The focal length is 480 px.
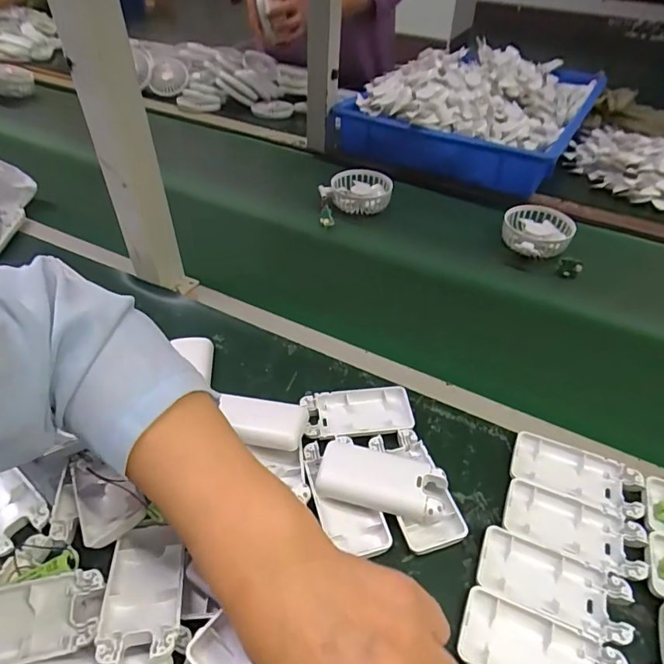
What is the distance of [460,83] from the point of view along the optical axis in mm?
871

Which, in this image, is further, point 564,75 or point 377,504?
point 564,75

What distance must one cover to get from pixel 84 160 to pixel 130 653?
29.35 inches

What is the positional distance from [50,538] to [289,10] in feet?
3.05

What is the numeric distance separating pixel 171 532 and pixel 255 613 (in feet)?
0.46

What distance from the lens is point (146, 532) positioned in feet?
1.11

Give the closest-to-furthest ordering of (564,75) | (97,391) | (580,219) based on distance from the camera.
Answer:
(97,391) → (580,219) → (564,75)

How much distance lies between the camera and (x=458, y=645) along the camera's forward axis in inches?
11.73

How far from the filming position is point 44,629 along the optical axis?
0.29 m

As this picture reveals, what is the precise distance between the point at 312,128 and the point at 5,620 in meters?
0.79

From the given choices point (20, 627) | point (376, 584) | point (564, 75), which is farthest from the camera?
point (564, 75)

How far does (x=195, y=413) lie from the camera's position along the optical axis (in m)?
0.27

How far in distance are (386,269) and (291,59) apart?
0.71m

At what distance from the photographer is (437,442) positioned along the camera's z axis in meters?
0.41

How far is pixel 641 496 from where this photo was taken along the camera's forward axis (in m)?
0.37

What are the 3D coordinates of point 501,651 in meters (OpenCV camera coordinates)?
(0.106, 0.201, 0.302)

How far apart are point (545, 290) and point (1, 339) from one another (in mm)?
558

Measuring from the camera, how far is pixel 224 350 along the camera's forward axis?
1.612 ft

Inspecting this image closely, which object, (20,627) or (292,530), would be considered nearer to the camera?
(292,530)

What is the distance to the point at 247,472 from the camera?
26.8 cm

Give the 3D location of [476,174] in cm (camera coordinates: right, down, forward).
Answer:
(22.5, -24.4, 74.9)

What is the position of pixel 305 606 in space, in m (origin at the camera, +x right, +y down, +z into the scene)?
(-0.013, 0.129, 0.227)
